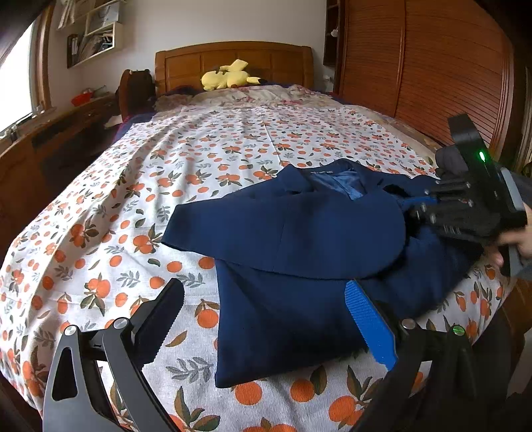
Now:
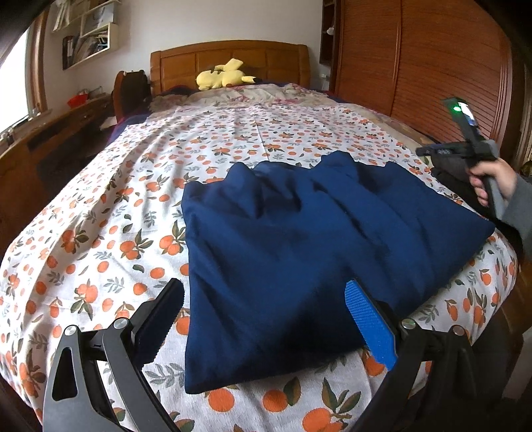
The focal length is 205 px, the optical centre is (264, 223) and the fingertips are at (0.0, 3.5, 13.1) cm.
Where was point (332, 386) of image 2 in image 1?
[356, 374]
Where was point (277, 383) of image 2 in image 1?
[304, 373]
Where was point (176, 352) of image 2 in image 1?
[199, 346]
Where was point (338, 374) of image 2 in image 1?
[362, 361]
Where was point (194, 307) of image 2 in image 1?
[224, 298]
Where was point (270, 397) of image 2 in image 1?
[297, 387]
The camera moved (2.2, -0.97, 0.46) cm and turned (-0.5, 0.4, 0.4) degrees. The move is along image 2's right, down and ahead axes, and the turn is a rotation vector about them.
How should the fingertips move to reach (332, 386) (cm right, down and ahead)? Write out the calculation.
Match in image 1: (356, 374)
Lens distortion: too large to triangulate
Depth by eye: about 12.5 cm
Right of the camera: about 5.7 cm
Down from the camera: about 13.8 cm
From the fingertips = (right, down, depth) - fingertips = (5.7, 13.8, 12.5) - (0.0, 3.5, 13.1) = (5.7, 10.3, -0.6) cm
If I closed now, would that point be between the fingertips? no
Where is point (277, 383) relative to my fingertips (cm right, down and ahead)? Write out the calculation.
Match in image 1: (304, 373)
Lens distortion: too large to triangulate
Depth by eye: about 13.0 cm
Right of the camera: about 1.1 cm
Down from the camera: about 13.2 cm
From the fingertips = (right, down, depth) - fingertips = (1.1, 13.2, 13.0) - (0.0, 3.5, 13.1) = (1.1, 9.7, -0.1) cm
If I closed now, would that point be between the fingertips? no
